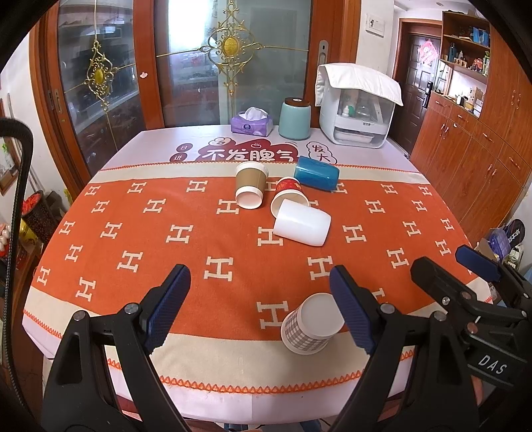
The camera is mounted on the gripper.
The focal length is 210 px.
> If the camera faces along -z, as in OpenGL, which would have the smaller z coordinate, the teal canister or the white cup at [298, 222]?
the teal canister
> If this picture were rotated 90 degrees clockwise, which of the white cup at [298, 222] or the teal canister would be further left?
the white cup
